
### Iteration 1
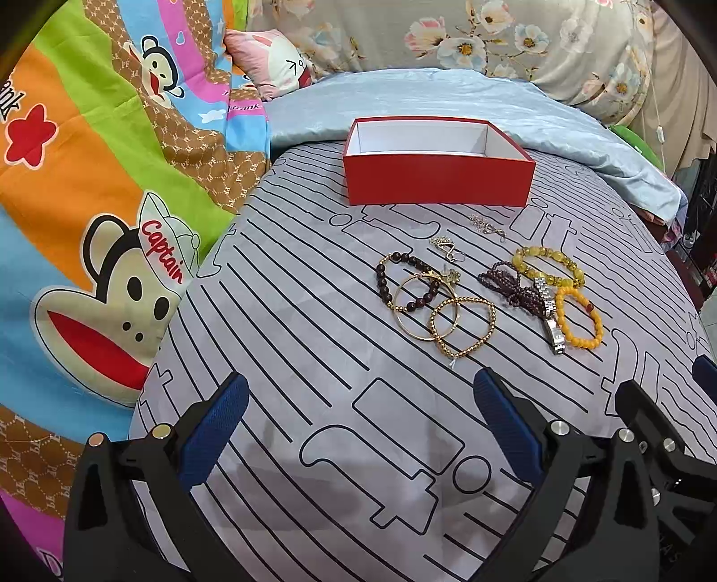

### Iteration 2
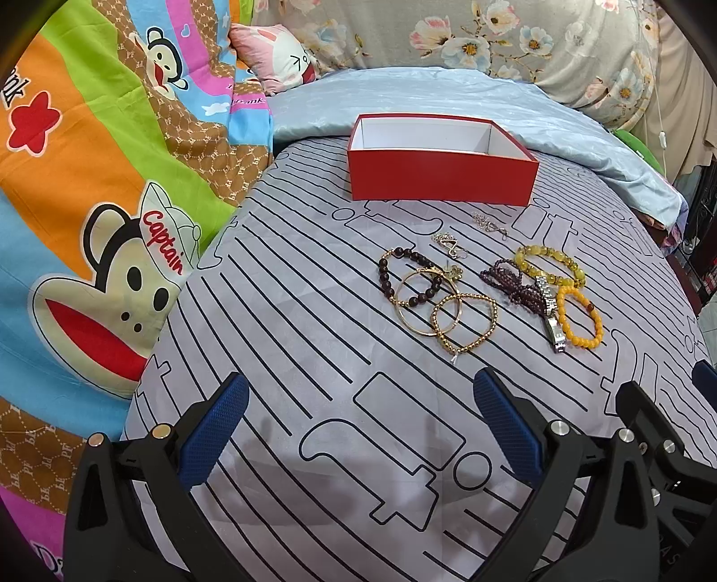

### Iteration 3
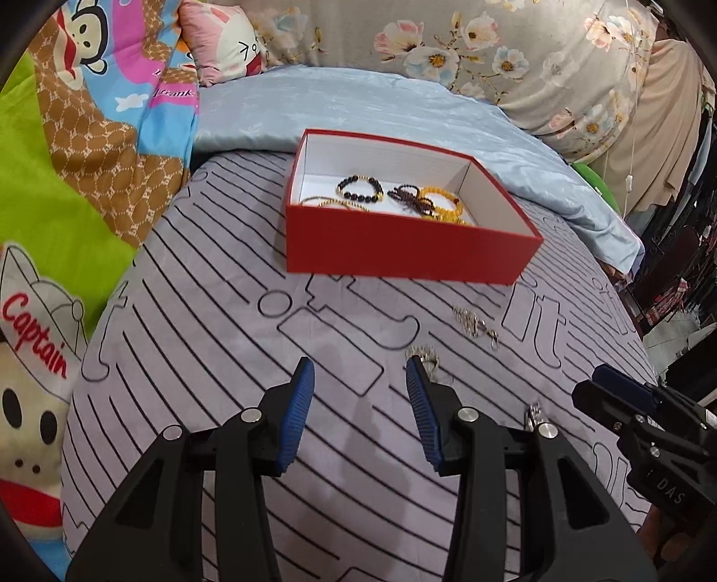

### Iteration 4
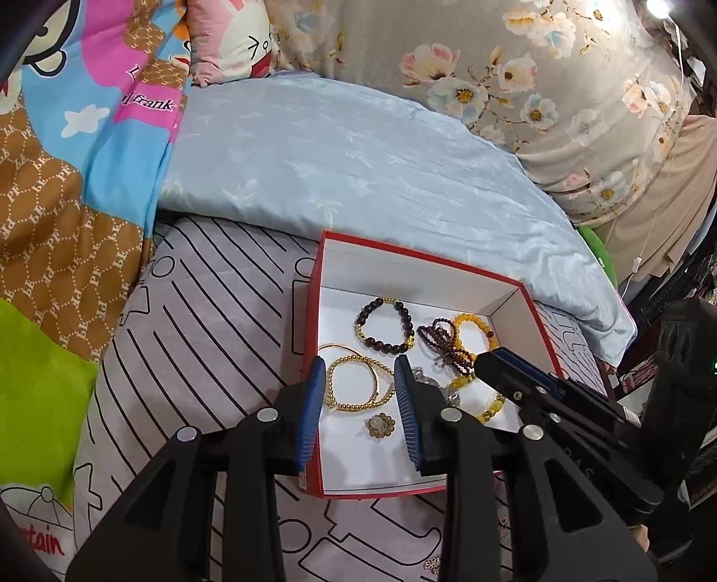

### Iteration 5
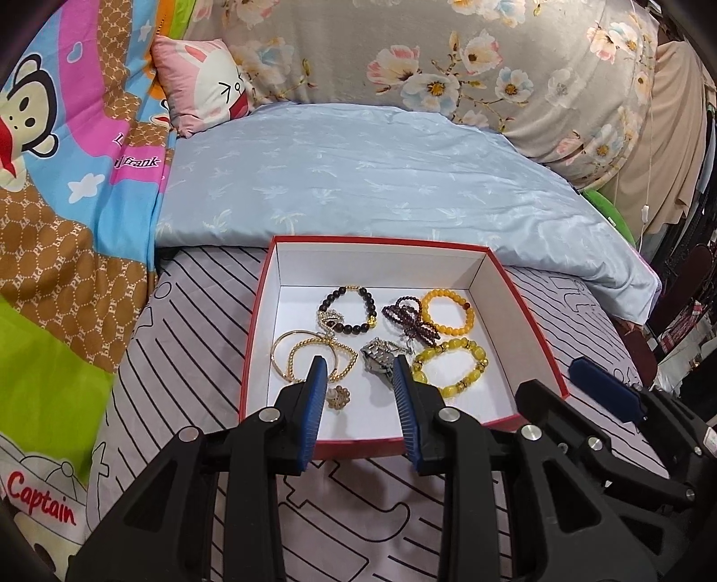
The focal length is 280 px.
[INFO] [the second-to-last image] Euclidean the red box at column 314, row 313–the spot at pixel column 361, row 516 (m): 0.145
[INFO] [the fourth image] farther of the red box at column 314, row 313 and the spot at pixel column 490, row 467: red box at column 314, row 313
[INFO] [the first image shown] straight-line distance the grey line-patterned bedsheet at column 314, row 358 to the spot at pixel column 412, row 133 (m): 0.397
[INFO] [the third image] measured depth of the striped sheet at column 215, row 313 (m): 0.184
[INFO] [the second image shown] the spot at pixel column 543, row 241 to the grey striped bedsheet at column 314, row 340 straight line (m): 0.266
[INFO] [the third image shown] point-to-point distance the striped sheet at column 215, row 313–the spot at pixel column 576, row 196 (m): 0.794
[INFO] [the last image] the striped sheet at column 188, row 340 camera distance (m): 0.223
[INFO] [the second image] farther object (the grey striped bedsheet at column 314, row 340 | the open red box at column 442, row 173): open red box
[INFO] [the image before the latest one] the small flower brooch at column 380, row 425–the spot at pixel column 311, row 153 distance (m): 0.340
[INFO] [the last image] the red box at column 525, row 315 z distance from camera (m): 0.220
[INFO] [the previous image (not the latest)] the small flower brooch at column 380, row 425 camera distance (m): 0.186
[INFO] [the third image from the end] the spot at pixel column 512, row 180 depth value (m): 0.410
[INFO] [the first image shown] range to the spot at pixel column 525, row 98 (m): 0.711
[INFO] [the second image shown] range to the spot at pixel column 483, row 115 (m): 0.473
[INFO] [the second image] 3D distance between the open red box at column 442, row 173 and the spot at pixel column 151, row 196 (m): 0.328
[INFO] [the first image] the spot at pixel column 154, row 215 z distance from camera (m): 0.237
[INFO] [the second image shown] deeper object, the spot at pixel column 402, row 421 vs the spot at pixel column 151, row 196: spot at pixel column 151, row 196
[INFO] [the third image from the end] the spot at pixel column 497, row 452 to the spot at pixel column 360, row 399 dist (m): 0.118
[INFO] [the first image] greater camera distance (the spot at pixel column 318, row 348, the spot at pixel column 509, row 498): spot at pixel column 318, row 348
